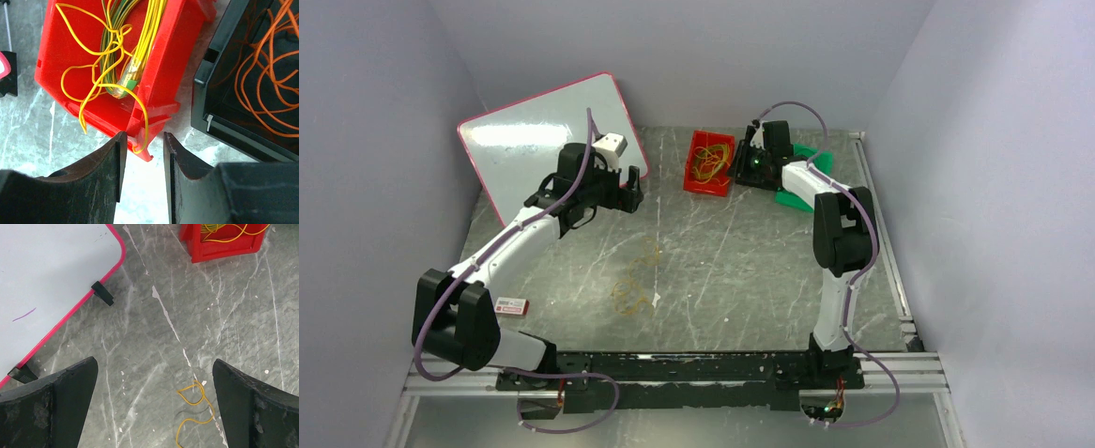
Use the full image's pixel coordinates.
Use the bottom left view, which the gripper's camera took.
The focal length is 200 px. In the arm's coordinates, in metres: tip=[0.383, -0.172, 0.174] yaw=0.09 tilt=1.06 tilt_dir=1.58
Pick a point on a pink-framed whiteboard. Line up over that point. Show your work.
Pink-framed whiteboard: at (20, 294)
Where the gripper would land: (142, 365)
Error right in the picture ≈ -0.149 m
Error up in the picture ≈ 0.078 m
Picture right, in the arm's axes = (cos(yaw), sin(yaw)) = (cos(0.09), sin(0.09)) = (0.996, 0.090)
Picture up, in the arm's axes = (-sin(yaw), cos(yaw)) = (-0.090, 0.996)
Move = error right · picture right + error up · picture up = -0.149 · (0.996, 0.090) + 0.078 · (-0.090, 0.996) = (-0.155, 0.064) m
Target = tip + move = (0.383, -0.172) + (-0.155, 0.064) = (0.228, -0.108) m
Length of the move = √((-0.155)² + 0.064²) = 0.168 m
Already lined up (within 0.02 m)? 0.168 ≥ 0.02, so no
